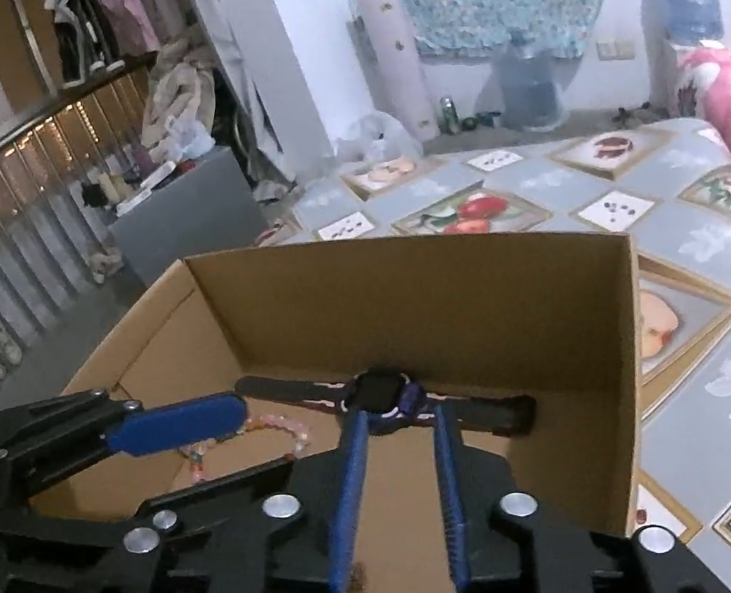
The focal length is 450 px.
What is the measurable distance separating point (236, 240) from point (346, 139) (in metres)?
0.63

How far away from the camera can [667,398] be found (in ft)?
0.68

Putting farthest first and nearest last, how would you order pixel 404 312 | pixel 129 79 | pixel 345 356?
pixel 129 79, pixel 345 356, pixel 404 312

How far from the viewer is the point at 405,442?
260 millimetres

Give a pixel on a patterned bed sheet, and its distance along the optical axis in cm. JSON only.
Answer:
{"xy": [712, 240], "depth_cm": 26.7}

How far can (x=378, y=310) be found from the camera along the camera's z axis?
266 mm

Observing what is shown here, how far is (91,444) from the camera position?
5.79 inches

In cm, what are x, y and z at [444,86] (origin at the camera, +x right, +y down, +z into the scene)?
(36.5, -102.6, 199.9)

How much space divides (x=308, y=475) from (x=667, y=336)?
24.9 cm

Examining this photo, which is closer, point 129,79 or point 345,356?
point 345,356

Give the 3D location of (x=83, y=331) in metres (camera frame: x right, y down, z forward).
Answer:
(-1.325, 0.153, 1.806)

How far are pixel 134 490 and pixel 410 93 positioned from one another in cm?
202.6

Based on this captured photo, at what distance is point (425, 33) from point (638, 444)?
2.20m

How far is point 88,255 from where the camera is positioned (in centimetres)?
225.9

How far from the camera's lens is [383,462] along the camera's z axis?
0.25m

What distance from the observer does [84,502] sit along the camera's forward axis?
0.22 meters

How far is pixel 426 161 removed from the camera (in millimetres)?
595

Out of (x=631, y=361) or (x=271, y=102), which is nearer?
(x=631, y=361)
